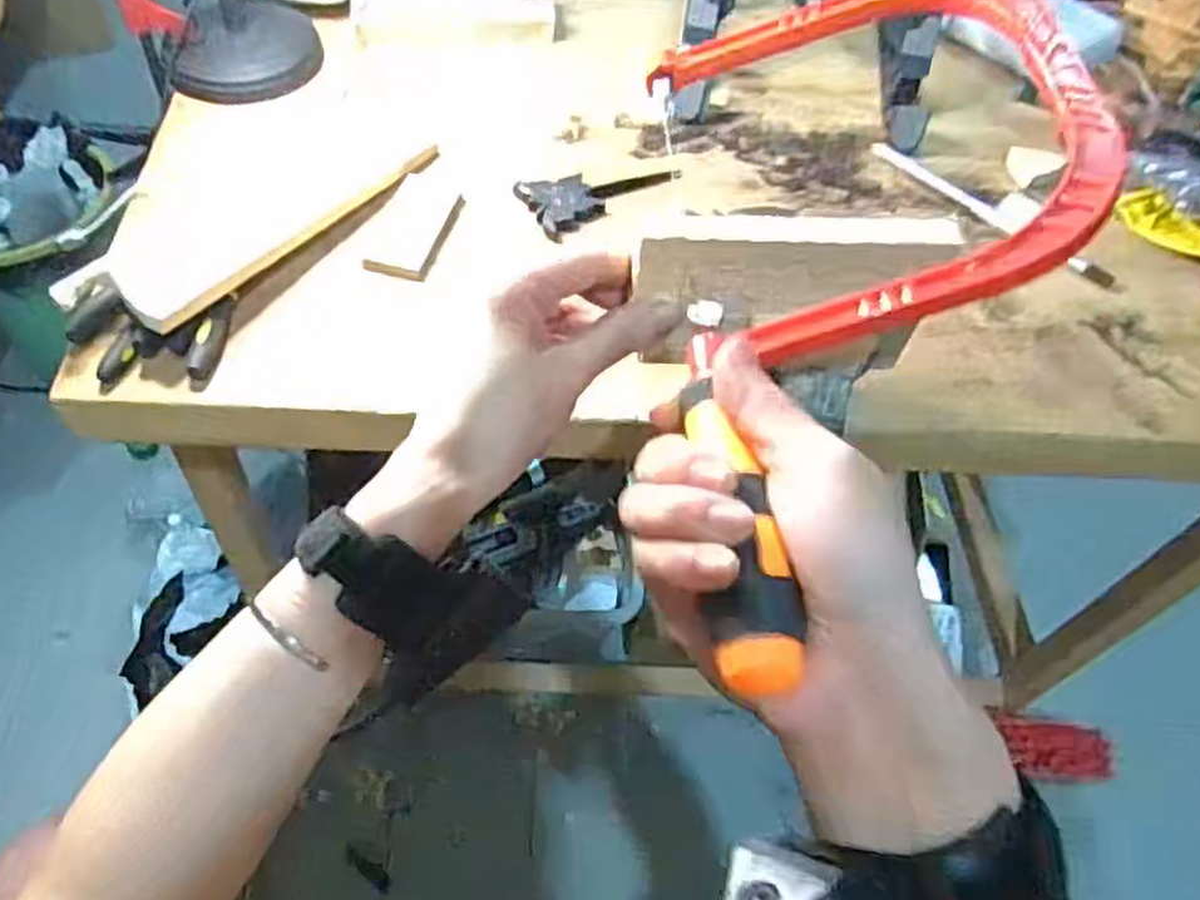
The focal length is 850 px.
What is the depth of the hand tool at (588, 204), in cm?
52.3
